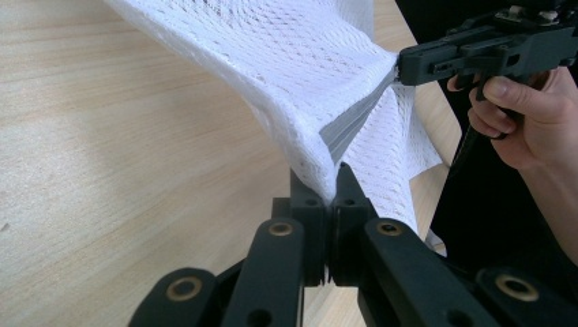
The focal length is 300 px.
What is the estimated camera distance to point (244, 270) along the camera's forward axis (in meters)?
0.057

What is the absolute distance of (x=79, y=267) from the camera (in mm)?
101

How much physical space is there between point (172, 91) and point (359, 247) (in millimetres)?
119

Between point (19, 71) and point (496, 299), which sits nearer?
point (496, 299)

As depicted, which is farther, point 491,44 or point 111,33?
point 491,44

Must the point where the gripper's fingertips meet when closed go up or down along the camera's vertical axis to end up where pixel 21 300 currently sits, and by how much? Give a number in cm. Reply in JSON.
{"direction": "down", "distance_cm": 3.4}

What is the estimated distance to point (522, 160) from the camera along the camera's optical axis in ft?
0.893

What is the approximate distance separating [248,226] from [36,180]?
8.9cm

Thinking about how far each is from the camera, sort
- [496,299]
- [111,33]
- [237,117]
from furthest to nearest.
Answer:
1. [237,117]
2. [111,33]
3. [496,299]

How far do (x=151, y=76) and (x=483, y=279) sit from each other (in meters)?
0.150

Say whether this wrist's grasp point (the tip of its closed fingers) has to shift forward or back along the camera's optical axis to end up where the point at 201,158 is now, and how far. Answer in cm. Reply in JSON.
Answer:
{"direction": "forward", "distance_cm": 3.4}

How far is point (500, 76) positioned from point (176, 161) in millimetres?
240

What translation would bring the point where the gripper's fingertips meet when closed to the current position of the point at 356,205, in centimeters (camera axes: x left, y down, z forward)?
(-0.8, 0.4, -3.4)

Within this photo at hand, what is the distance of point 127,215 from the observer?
11.6cm

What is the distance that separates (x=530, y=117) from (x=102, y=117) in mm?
294

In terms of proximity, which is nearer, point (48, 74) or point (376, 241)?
point (376, 241)

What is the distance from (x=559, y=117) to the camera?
226 mm

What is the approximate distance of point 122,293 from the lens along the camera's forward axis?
0.351 ft

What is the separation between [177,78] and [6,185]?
0.085m

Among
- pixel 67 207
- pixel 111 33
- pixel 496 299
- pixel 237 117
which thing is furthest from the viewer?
pixel 237 117

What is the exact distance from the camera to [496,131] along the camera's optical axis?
27.0cm

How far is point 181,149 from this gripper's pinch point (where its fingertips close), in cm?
6.9

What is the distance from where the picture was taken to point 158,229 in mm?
123

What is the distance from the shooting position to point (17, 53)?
0.108m

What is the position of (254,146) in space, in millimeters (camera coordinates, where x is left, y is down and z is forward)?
(21, -10, 174)

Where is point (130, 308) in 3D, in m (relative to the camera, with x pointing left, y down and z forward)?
(0.058, 0.053, 0.108)

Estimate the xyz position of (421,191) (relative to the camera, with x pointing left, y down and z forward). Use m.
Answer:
(-0.152, 0.032, 0.339)
